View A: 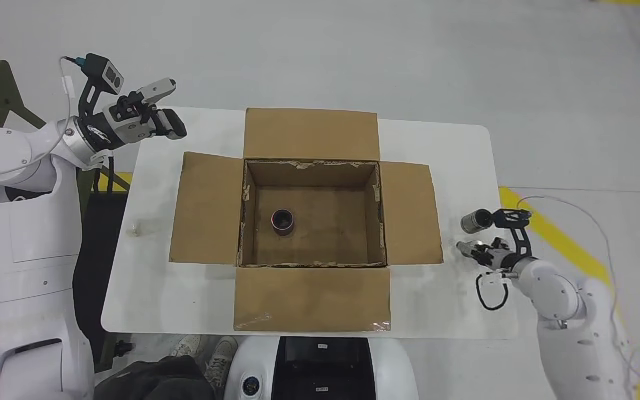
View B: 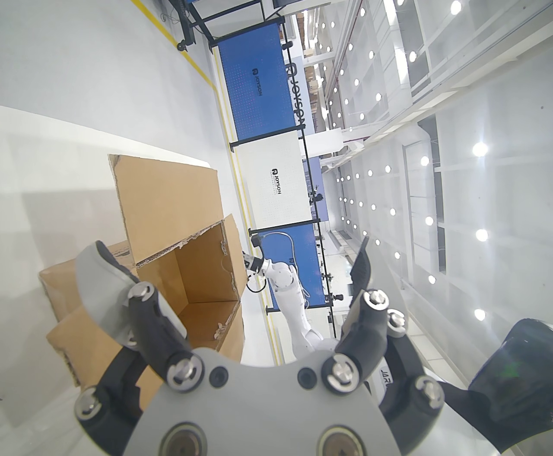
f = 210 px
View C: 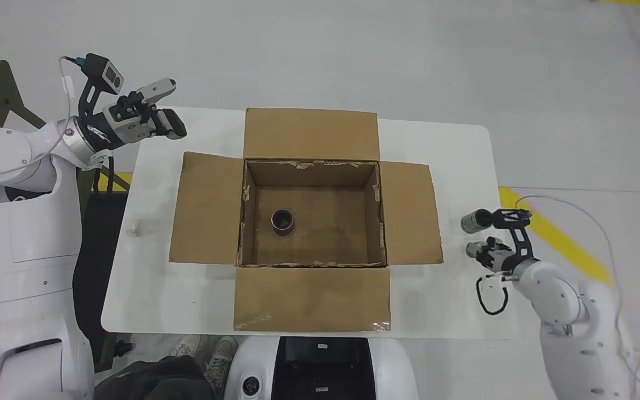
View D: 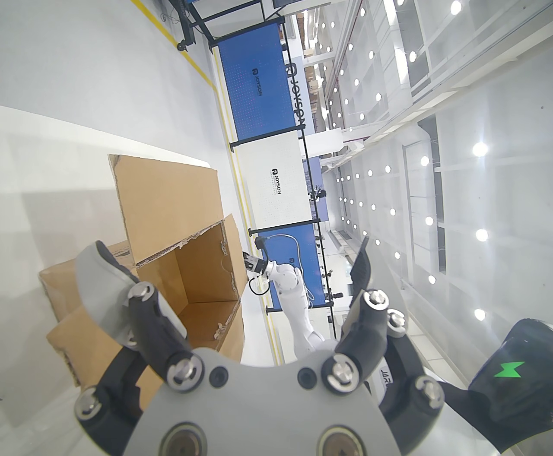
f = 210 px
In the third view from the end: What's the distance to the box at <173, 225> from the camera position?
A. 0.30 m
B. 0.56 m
A.
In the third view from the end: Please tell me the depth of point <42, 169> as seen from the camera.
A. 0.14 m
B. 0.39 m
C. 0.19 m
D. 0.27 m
D.
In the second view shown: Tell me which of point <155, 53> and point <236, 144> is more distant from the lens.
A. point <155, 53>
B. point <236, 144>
B.
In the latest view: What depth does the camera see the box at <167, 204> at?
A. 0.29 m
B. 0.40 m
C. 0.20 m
A.
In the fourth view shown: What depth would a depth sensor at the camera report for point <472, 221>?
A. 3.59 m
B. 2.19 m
A.
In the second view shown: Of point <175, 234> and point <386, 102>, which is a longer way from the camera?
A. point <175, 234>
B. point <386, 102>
B.
